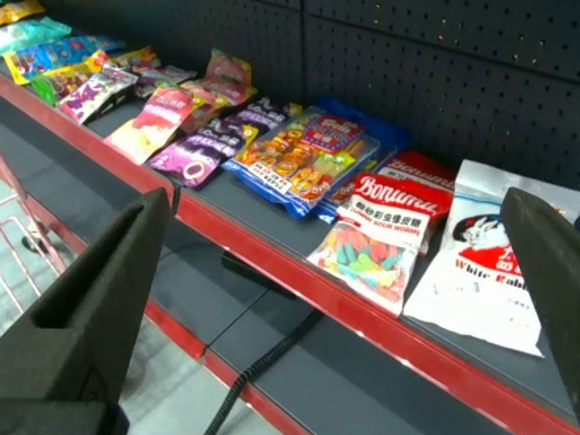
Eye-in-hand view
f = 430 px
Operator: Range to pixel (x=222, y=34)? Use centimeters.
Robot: Around 83.7 centimeters.
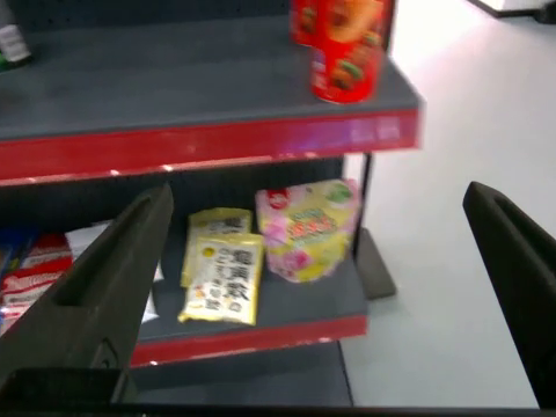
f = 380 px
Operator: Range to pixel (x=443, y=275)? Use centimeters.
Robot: Around 136.0 centimeters.
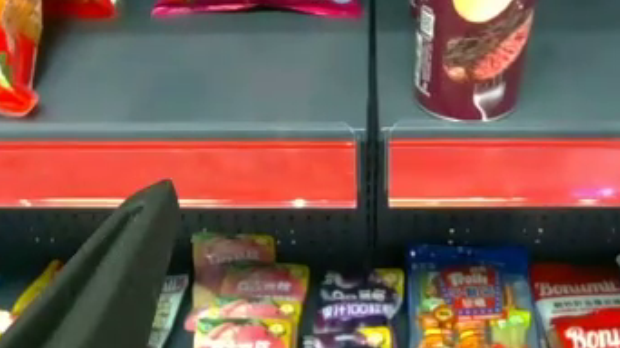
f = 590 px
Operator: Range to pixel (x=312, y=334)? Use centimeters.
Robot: Around 71.0 centimeters.
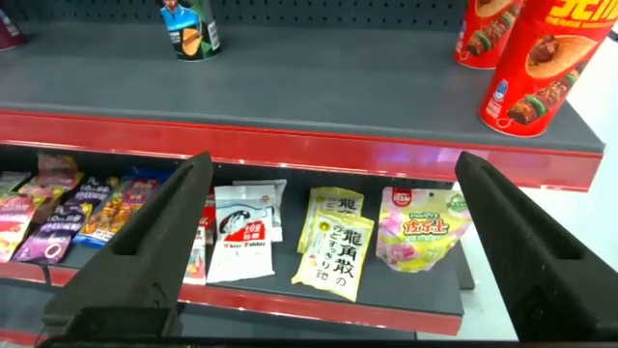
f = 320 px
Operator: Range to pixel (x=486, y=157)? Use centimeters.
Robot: Around 32.0 centimeters.
